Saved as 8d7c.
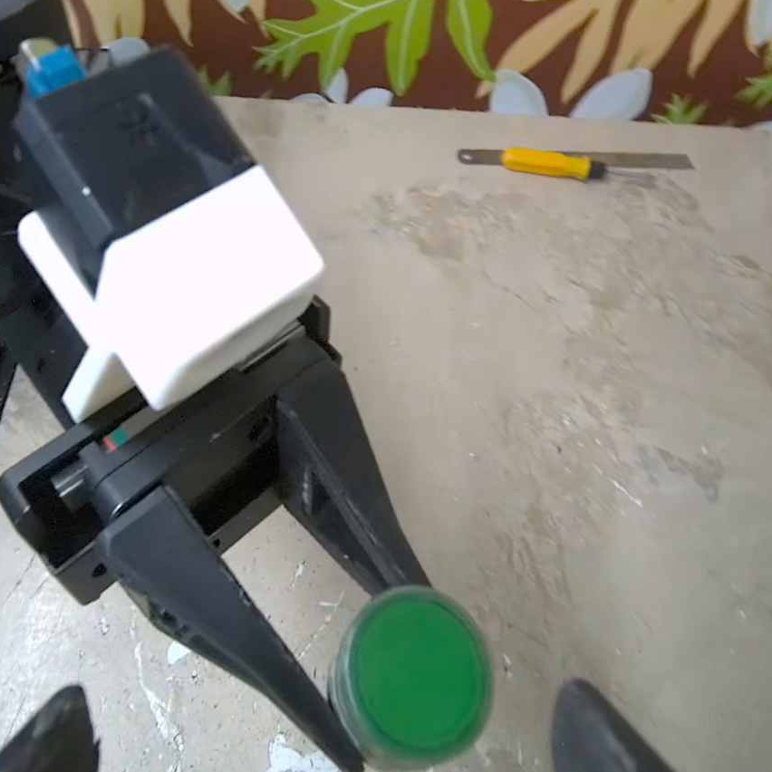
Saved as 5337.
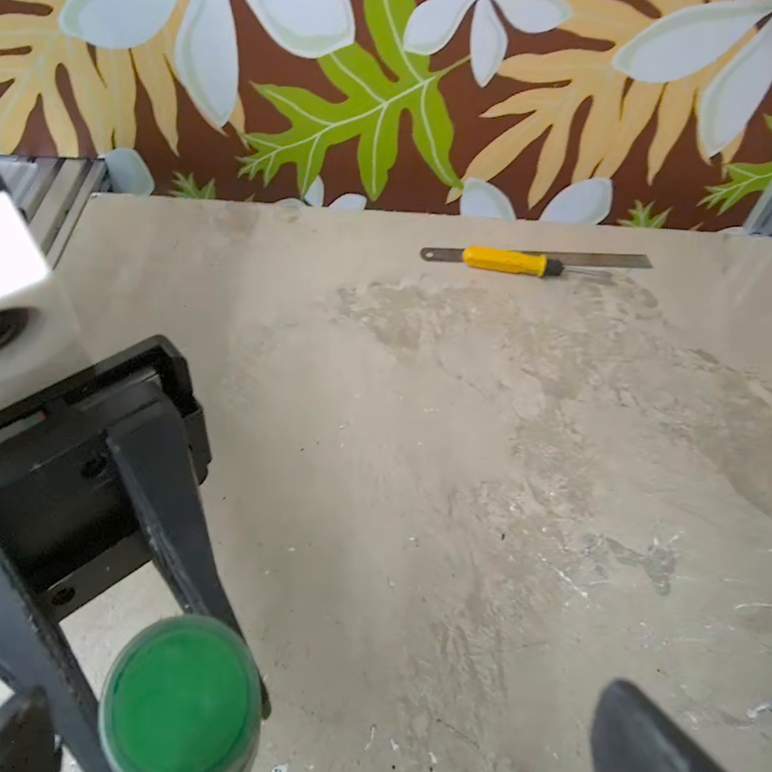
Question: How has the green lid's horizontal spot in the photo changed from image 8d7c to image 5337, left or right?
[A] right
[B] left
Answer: [B]

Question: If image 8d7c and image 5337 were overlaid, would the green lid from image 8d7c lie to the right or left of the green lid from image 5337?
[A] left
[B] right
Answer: [B]

